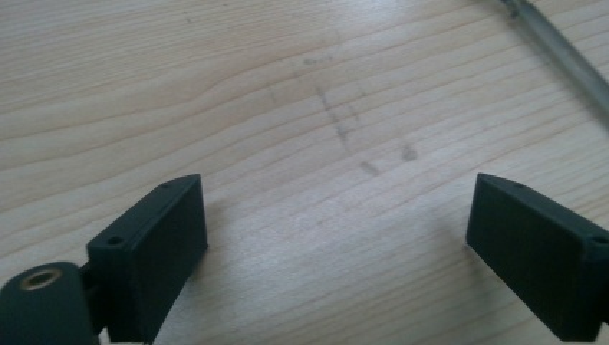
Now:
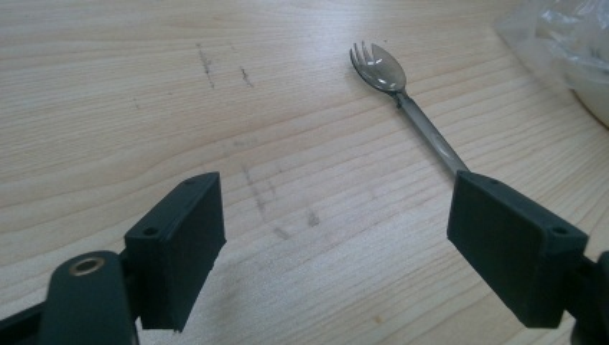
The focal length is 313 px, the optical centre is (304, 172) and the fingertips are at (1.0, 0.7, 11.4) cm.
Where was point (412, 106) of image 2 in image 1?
[534, 15]
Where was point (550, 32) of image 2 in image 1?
out of view
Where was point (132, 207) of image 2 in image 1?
[189, 134]
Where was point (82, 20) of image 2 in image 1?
out of view
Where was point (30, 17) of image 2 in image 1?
out of view
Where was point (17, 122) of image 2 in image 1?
[60, 39]
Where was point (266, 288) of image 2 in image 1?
[355, 233]
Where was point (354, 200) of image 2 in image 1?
[459, 131]
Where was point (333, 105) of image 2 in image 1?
[426, 16]
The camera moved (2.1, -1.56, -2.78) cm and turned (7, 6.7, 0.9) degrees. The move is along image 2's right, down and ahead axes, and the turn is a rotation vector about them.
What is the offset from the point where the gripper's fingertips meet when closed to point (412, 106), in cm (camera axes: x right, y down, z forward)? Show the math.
Same point in image 1: (534, 15)
Lens distortion: small
Without the rotation = (534, 15) rotated by (-7, -6.7, -0.9) degrees = (471, 67)
Disparity in x = 471 - 412 = 59 px
Pixels from centre = 471 - 304 = 167 px
Depth = (focal length * move right - pixels from centre * move ahead) / disparity = (313 * 2.1 - 167 * (-2.78)) / 59 = (657.3 - (-464.26)) / 59 = 1121.56 / 59 = 19.0 cm
Right of the camera = (x - centre x) * depth / focal length = (412 - 304) * 19.0 / 313 = 6.6 cm
Down from the camera = (y - centre y) * depth / focal length = (106 - 172) * 19.0 / 313 = -4.0 cm
From the fingertips = (right, down, depth) - fingertips = (6.6, -4.0, 19.0) - (1.0, 0.7, 11.4) = (5.6, -4.7, 7.6) cm
Between the fingers? no
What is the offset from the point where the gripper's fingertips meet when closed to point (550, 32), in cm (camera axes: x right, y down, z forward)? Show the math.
Same point in image 1: out of view, so can't triangulate
Estimated depth: about 23.6 cm
Right of the camera: about 18.8 cm
Down from the camera: about -10.7 cm
From the fingertips = (right, down, depth) - fingertips = (18.8, -10.7, 23.6) - (1.0, 0.7, 11.4) = (17.8, -11.4, 12.2) cm
Between the fingers? no
